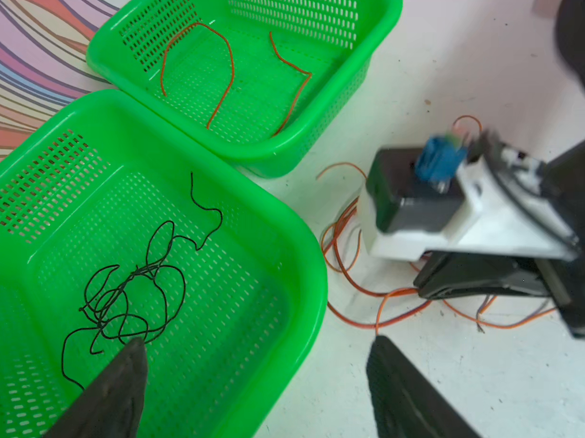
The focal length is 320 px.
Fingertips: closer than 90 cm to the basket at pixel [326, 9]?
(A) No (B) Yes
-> B
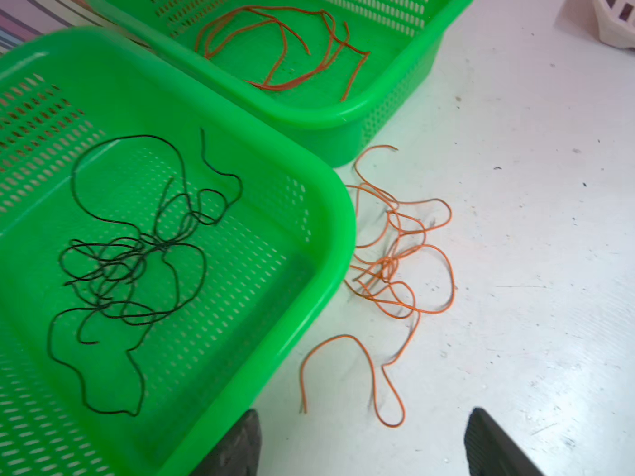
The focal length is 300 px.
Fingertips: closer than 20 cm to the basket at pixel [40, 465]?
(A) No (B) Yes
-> A
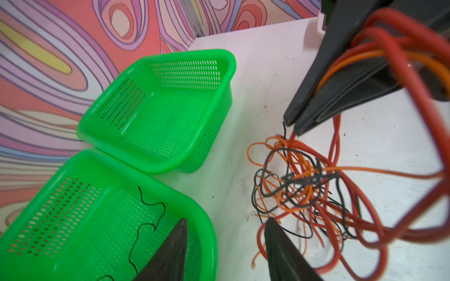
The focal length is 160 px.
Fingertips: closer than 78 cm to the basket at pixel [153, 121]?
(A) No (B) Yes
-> B
